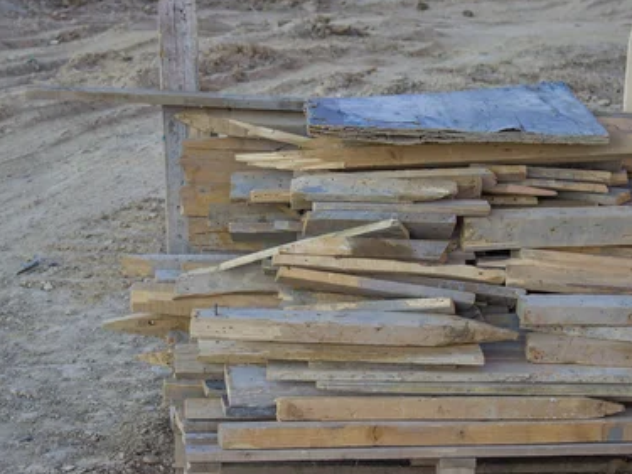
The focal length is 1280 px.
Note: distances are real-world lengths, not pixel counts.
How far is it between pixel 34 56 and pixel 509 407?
11.2 meters

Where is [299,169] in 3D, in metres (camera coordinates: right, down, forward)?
(-0.08, -0.33, 6.26)

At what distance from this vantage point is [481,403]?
593 cm

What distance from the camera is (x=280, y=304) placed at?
6.15 meters

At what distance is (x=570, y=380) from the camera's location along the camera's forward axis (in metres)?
5.95

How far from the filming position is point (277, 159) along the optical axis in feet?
20.9

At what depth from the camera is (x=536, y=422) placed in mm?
5961

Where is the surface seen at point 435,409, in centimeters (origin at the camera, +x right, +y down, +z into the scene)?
(55, 79, 592)

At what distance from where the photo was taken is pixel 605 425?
5995 millimetres

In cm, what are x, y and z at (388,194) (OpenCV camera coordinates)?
(34, -20, 602)

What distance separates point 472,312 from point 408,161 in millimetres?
794

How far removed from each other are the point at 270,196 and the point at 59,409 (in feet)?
7.55

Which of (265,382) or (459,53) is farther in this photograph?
(459,53)

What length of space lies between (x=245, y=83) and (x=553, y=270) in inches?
353

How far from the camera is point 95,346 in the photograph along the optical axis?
8682 mm

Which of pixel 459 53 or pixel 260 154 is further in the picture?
pixel 459 53

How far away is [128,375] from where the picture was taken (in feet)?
26.9

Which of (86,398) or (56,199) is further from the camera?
(56,199)

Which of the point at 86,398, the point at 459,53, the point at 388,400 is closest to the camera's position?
the point at 388,400

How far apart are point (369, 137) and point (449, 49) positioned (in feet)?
33.9

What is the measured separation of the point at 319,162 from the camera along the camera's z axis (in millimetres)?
6213

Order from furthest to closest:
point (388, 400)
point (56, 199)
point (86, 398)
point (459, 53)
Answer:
point (459, 53) > point (56, 199) > point (86, 398) > point (388, 400)

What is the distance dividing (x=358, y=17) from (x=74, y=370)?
34.8 feet
